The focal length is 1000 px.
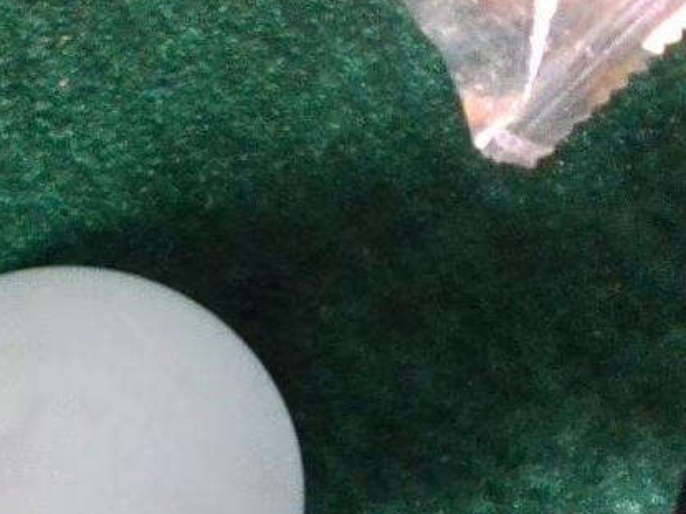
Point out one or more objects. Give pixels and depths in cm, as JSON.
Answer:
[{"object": "tumbler", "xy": [27, 493], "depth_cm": 8.9}]

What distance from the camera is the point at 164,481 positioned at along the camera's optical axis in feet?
0.333

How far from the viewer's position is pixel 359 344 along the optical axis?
0.161 m

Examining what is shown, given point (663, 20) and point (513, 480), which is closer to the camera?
point (663, 20)

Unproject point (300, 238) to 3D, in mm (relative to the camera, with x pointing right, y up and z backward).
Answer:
(-7, 3, -155)

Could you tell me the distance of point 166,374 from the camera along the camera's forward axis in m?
0.119

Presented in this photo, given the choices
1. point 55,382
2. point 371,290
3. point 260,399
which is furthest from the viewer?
point 371,290

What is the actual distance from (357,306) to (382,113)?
0.031 meters

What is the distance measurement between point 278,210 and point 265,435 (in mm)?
38

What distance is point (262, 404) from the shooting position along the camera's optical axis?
0.136m

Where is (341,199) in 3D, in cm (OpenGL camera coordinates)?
(0.0, 0.9, -15.3)

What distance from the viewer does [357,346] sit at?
6.33 inches

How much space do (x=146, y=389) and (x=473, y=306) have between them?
0.207ft

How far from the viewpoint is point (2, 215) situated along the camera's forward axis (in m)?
0.153

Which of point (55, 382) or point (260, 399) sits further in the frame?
point (260, 399)

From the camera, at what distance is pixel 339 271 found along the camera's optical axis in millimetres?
157

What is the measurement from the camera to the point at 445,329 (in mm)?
160
